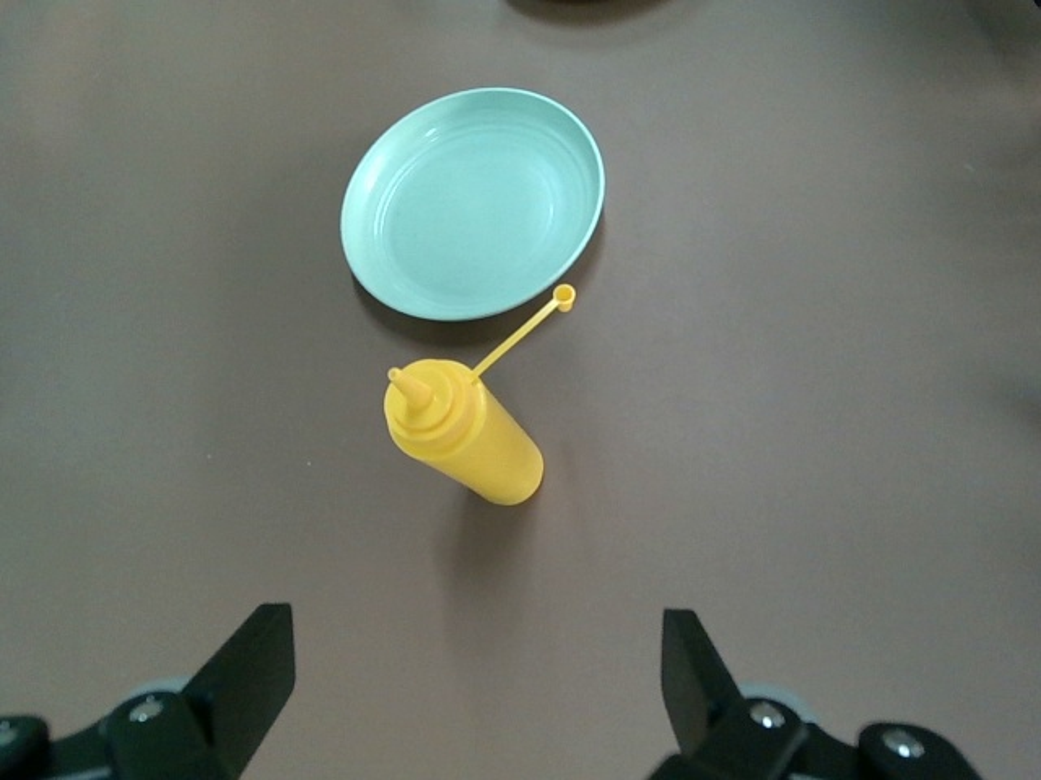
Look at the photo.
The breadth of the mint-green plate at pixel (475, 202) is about 19.7 cm.
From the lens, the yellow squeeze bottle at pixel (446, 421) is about 26.6 cm away.
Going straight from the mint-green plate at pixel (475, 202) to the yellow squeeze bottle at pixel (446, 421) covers 26.3 cm.
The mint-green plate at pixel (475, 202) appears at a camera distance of 47.8 cm.
